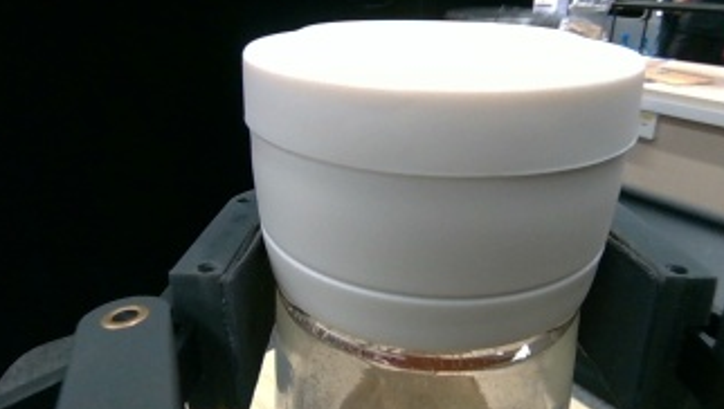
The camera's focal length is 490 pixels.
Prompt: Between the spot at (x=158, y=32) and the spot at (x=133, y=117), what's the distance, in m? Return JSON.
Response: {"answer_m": 0.214}

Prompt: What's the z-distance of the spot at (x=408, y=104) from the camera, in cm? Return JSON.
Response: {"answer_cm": 5.1}

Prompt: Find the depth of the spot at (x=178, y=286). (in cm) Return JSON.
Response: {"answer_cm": 7.2}

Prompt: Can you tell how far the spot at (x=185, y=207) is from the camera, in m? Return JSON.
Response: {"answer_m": 1.375}

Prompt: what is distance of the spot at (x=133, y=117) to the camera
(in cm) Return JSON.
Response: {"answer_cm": 119.4}

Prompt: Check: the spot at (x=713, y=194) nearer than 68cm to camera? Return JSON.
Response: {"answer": false}

